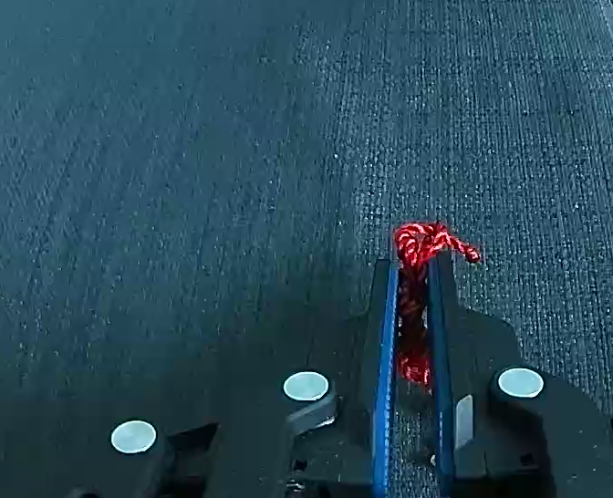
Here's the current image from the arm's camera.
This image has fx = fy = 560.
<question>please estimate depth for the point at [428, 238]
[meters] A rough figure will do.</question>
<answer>Approx. 0.13 meters</answer>
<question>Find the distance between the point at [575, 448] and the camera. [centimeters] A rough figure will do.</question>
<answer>Approx. 6 centimeters</answer>
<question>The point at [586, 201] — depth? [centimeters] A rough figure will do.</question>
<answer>Approx. 15 centimeters</answer>
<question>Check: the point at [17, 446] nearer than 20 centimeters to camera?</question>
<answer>Yep</answer>
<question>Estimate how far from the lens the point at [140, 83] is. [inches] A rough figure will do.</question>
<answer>Approx. 8 inches</answer>
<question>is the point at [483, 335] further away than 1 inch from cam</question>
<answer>Yep</answer>
